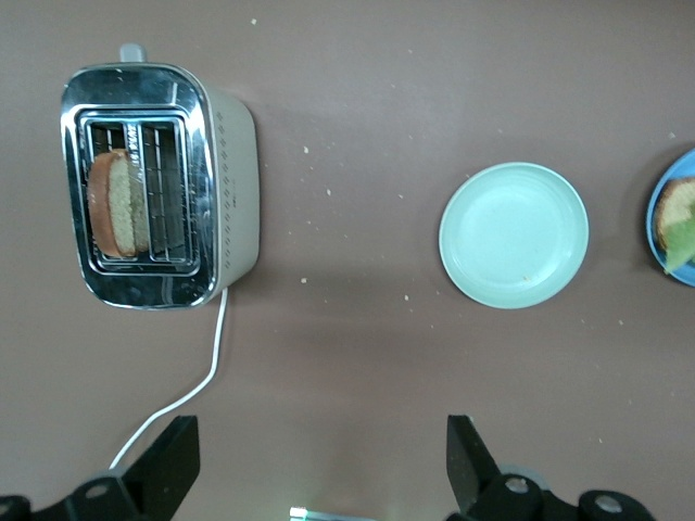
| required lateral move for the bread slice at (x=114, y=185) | Left. |
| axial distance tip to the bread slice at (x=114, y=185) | 23.8 centimetres. |
